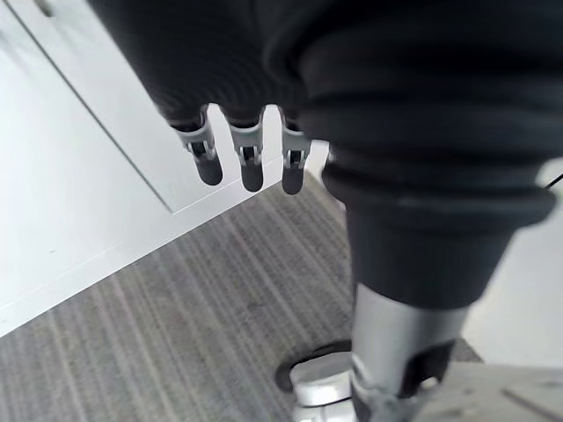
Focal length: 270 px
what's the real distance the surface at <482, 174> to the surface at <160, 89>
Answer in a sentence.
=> I'd say 3.2 inches.
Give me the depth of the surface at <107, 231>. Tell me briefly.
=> 21.2 inches or so.
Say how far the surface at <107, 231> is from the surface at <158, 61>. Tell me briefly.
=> About 23.1 inches, straight-line.
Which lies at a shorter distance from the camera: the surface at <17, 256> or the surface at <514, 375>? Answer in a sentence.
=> It looks like the surface at <514, 375> is nearer.
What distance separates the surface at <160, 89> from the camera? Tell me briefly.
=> 3.0 inches from the camera.
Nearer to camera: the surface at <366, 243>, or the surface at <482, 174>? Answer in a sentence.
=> The surface at <482, 174> sits closer.
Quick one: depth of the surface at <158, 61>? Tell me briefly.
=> Approximately 2.4 inches.
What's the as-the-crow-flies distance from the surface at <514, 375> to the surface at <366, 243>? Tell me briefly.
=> Estimated: 5.0 inches.
